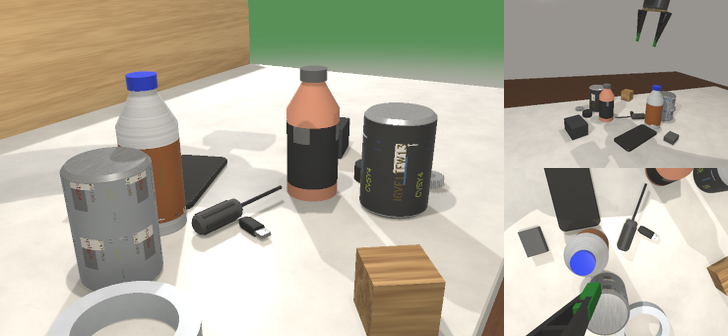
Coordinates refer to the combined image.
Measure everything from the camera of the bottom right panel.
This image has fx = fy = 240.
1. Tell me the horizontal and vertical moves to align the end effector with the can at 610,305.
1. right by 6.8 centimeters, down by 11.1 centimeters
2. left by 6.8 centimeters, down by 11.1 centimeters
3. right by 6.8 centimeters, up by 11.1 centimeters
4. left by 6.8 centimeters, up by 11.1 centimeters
2
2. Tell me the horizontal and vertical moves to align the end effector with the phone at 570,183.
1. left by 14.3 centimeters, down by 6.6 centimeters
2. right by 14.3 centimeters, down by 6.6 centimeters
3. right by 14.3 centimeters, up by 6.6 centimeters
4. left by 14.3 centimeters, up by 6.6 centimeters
4
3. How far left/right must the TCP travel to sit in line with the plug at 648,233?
Left by 0.9 centimeters.
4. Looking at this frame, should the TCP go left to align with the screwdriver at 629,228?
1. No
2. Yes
2
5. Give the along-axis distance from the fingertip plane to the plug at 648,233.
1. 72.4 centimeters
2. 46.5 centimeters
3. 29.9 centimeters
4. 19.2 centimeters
3
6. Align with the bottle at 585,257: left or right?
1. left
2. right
1
